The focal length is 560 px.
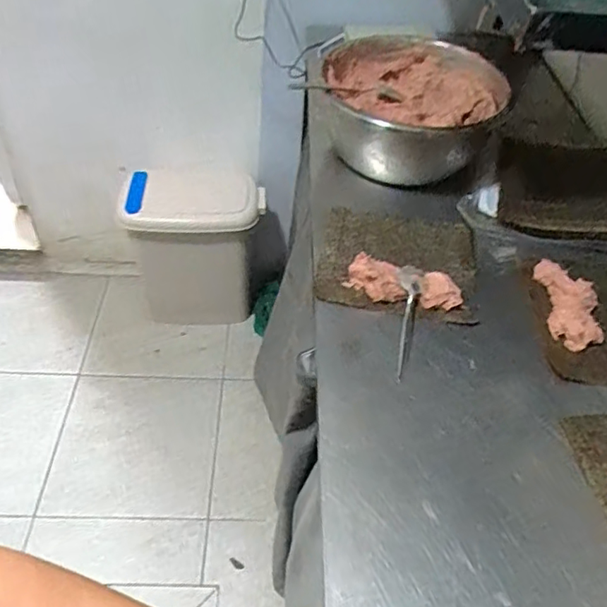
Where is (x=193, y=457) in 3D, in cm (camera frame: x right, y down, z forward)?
(-28.6, 39.9, 144.2)

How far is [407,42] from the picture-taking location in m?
0.88

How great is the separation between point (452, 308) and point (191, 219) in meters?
0.84

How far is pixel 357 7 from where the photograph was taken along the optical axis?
1.26 meters

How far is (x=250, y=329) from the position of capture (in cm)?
170.8

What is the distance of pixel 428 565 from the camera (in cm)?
47.5

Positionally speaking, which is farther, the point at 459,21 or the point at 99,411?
the point at 99,411

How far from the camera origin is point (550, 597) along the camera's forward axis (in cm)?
46.5

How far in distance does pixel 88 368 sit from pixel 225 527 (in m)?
0.62

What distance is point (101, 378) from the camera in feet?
5.19

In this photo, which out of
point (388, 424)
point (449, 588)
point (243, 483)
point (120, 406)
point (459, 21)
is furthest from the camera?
point (120, 406)

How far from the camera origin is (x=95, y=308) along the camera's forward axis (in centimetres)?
177.1

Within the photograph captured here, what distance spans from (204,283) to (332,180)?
3.120 feet

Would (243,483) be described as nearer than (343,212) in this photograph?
No

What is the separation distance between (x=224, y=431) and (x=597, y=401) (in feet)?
3.52

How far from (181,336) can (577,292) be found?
1226 millimetres

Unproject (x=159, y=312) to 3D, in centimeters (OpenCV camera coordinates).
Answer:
(-49.3, 3.0, 190.2)

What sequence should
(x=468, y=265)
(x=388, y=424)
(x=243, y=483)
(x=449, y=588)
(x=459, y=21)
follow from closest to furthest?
(x=449, y=588) < (x=388, y=424) < (x=468, y=265) < (x=459, y=21) < (x=243, y=483)

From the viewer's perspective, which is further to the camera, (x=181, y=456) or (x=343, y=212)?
(x=181, y=456)

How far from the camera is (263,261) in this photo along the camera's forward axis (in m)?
1.56

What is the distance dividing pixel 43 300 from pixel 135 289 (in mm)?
306

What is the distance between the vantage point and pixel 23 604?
0.918 ft

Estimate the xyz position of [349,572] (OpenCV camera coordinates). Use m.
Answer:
(0.039, 0.228, 0.472)
